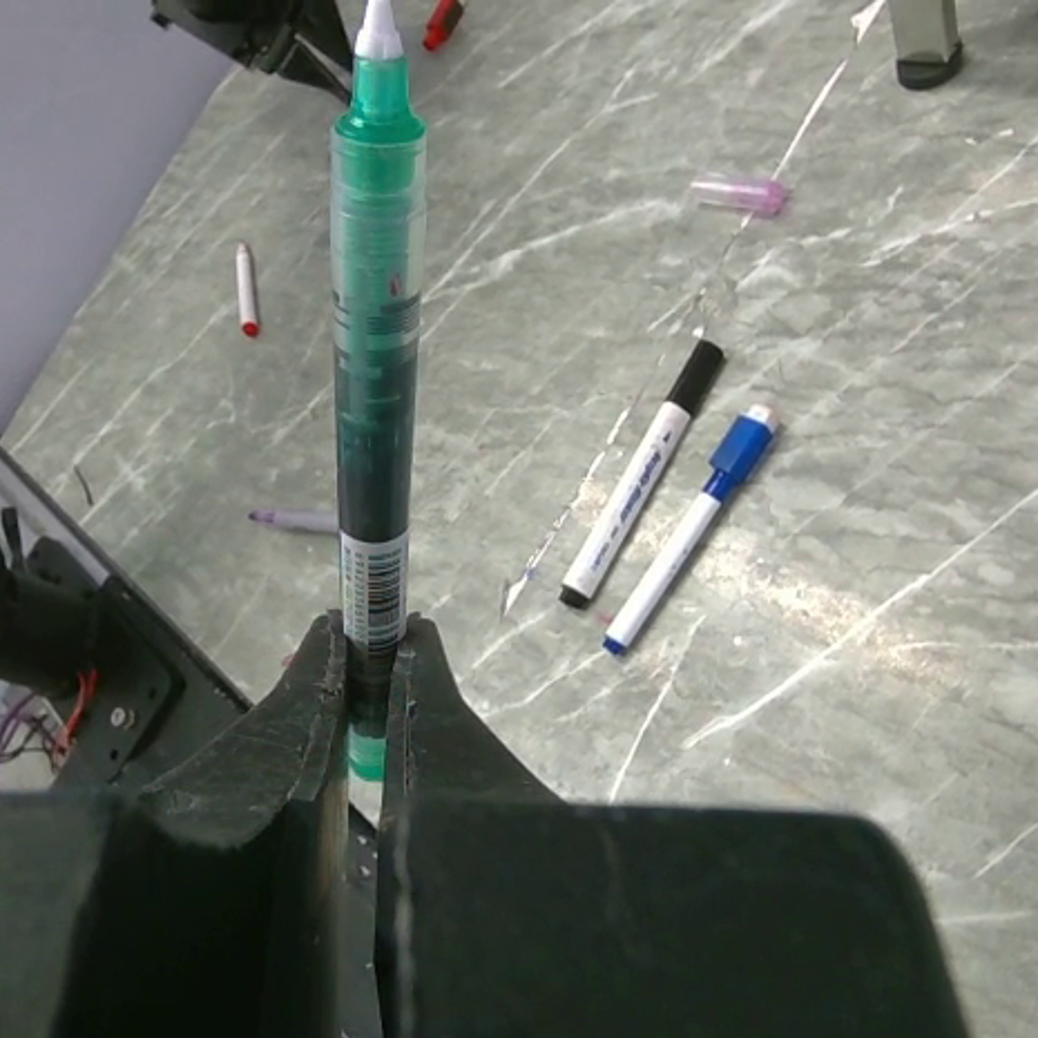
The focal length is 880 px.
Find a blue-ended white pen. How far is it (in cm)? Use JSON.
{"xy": [739, 452], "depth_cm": 33.1}
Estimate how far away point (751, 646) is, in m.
0.316
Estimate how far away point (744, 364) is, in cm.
35.7
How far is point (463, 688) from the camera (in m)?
0.379
